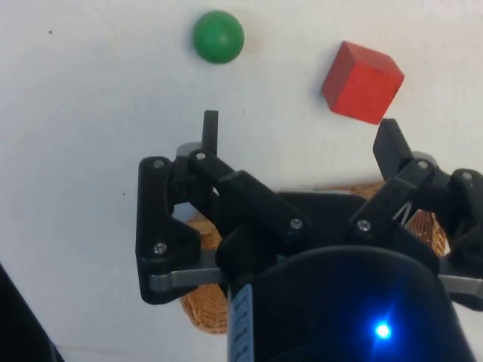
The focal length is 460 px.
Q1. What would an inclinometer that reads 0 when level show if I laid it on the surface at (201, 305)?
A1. 67°

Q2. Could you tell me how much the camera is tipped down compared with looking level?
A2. 54°

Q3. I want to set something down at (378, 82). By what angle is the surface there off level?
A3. 3°

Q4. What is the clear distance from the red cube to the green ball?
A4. 8.9cm

